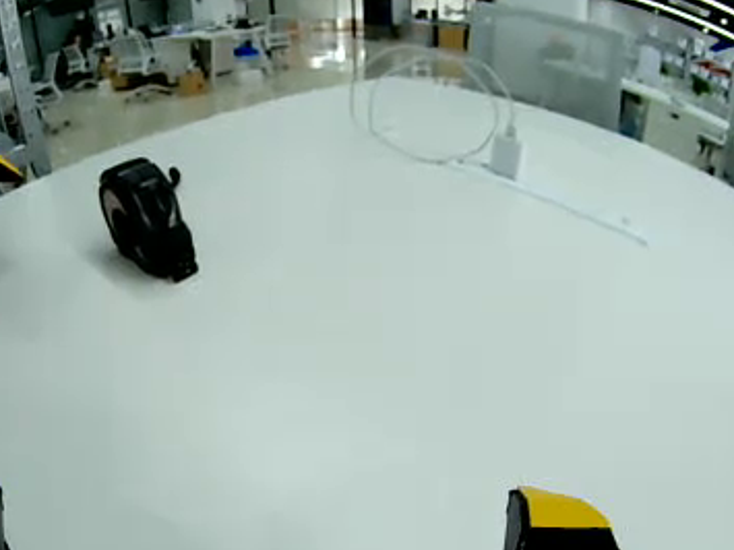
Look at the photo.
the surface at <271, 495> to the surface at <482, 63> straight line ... 1278 millimetres.
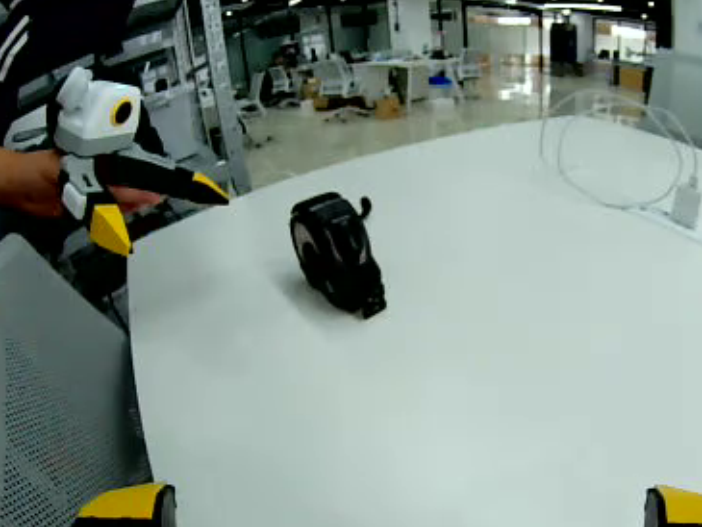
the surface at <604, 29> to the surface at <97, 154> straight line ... 6542 millimetres.
